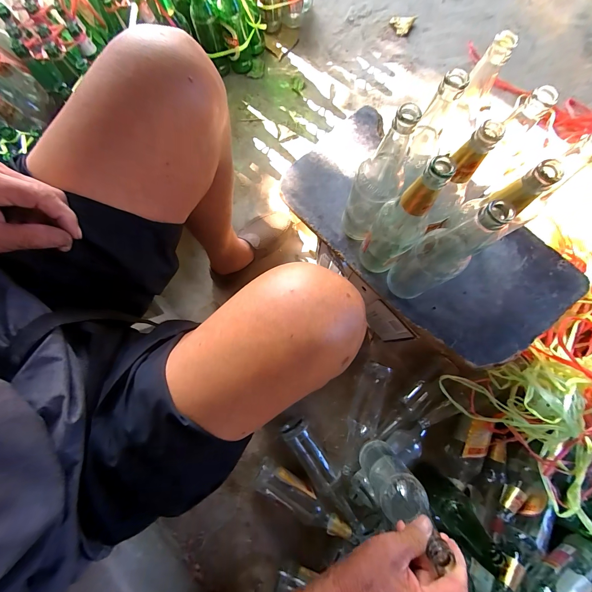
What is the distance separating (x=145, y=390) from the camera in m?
0.264

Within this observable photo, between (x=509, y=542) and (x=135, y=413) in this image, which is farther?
(x=509, y=542)

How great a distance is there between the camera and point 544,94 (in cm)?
29.3

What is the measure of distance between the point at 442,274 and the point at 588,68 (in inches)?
47.68

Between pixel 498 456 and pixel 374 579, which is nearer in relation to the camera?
pixel 374 579

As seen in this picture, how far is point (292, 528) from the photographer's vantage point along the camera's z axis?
2.160ft

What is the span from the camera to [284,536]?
2.167ft

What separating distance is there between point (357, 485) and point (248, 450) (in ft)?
0.907

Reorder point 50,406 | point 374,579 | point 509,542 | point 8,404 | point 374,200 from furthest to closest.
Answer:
point 509,542, point 374,200, point 374,579, point 50,406, point 8,404

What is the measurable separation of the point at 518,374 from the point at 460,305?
22.2cm

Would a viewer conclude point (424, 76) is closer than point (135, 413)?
No

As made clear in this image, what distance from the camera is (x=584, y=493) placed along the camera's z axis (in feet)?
1.981

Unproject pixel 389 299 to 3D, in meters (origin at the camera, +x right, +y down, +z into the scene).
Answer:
(0.172, 0.006, 0.522)

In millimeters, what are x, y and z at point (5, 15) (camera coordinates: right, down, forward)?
(-659, -637, 643)

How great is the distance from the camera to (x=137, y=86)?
0.272m

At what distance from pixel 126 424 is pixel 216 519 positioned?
591mm

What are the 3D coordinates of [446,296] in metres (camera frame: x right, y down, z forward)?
(0.278, 0.001, 0.523)

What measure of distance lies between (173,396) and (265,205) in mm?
655

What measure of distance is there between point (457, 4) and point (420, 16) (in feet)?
0.559

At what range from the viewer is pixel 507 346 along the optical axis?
19.71 inches

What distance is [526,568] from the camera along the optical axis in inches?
21.55

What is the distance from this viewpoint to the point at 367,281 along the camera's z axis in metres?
0.528

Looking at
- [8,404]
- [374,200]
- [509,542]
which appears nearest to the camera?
[8,404]
